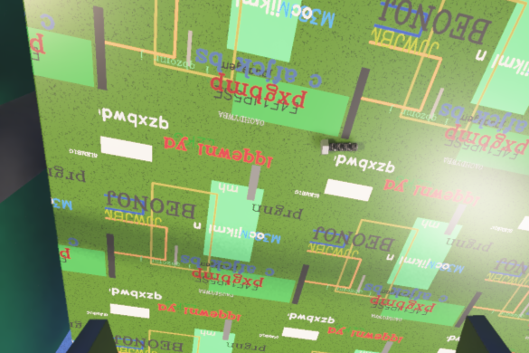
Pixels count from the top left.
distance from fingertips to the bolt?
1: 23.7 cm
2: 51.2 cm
1

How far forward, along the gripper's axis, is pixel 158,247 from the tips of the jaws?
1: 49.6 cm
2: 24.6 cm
2

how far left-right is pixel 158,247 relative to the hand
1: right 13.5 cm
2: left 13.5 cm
2

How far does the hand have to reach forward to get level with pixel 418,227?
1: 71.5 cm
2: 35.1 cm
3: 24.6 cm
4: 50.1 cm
3

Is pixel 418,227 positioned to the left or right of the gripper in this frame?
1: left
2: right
2

